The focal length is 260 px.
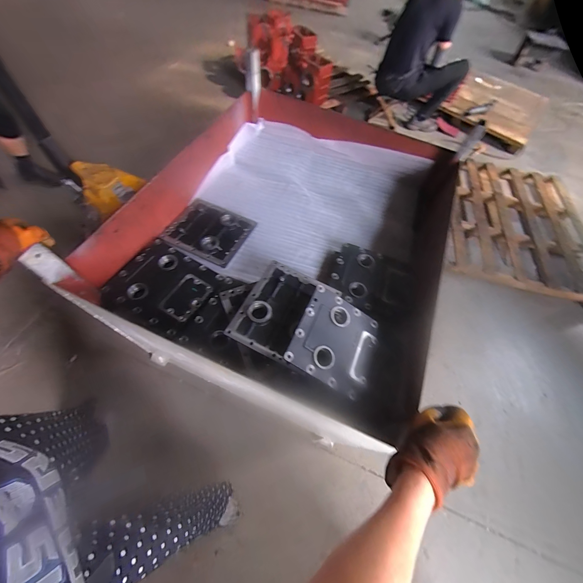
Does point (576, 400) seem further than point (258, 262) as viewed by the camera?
Yes

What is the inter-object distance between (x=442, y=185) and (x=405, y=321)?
52.3 cm

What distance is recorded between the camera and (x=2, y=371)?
3.490ft

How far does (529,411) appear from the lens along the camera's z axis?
1.21m

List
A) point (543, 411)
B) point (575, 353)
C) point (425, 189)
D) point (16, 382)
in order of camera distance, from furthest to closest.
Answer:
point (575, 353)
point (543, 411)
point (16, 382)
point (425, 189)

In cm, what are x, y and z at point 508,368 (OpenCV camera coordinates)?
(116.3, 41.5, 141.0)

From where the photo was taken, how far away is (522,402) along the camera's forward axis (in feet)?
4.05

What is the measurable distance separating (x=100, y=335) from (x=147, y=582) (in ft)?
2.94

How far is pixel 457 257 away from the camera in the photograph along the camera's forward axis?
1637mm

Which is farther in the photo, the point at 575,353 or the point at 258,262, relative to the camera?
the point at 575,353

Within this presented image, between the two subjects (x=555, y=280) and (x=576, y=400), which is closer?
(x=576, y=400)

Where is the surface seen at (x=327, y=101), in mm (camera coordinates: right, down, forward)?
(316, -1643, 2274)

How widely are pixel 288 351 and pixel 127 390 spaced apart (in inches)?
37.23

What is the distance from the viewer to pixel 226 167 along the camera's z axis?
3.336 ft

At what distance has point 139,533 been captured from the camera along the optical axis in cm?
50.8

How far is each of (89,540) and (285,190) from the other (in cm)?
104.0

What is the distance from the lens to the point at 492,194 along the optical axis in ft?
6.39

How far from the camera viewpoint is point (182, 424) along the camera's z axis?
1.08 metres

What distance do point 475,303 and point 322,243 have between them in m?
1.26

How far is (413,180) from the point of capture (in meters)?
1.01

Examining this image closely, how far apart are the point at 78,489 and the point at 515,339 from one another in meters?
2.08

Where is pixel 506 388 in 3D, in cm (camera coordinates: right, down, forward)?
(106.8, 48.3, 130.6)

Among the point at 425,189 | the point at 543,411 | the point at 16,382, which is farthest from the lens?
the point at 543,411
